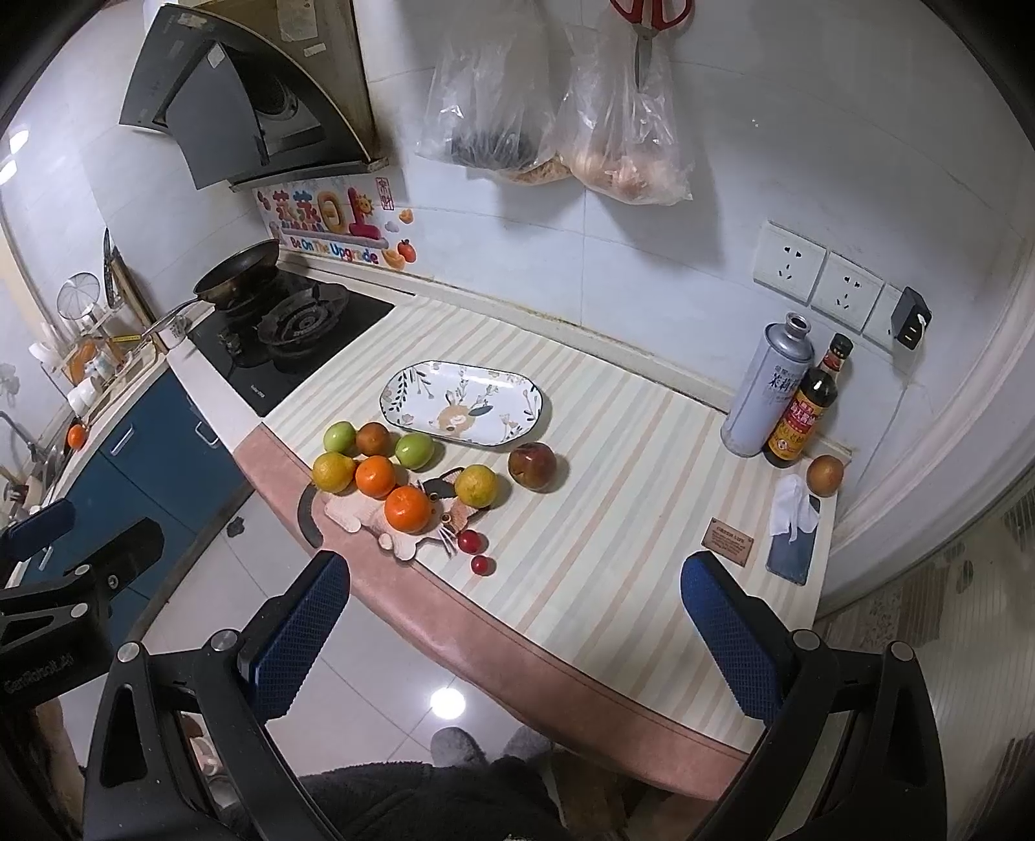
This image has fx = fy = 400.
In this image, is the red apple located at (x=532, y=464) narrower than 0.087 m? Answer yes or no. -> yes
Which is nearer to us in this shot, the red apple located at (x=532, y=464) or the empty oval floral plate located at (x=463, y=403)? -> The red apple is closer.
I want to know how far the canister located at (x=767, y=389) is from the camera. A rough figure will do. -> Maybe 0.47 m.
